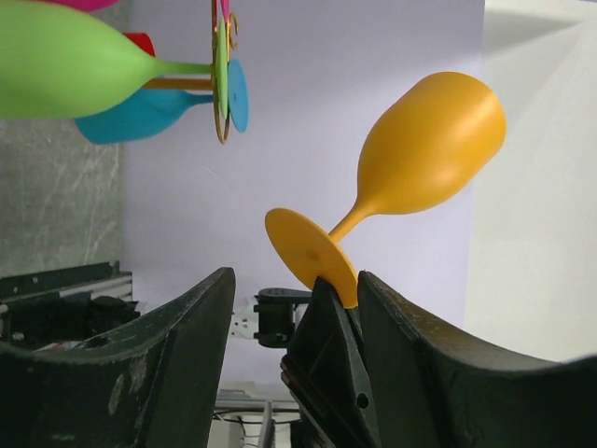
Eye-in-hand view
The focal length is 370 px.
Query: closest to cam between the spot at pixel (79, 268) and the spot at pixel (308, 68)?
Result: The spot at pixel (79, 268).
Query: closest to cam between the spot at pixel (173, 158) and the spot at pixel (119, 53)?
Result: The spot at pixel (119, 53).
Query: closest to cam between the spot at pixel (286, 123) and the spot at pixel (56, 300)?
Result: The spot at pixel (56, 300).
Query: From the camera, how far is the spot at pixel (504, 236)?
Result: Approximately 0.916 meters.
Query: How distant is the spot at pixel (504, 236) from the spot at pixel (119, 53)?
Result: Approximately 0.937 meters.
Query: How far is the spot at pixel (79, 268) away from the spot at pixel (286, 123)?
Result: Approximately 0.545 meters.
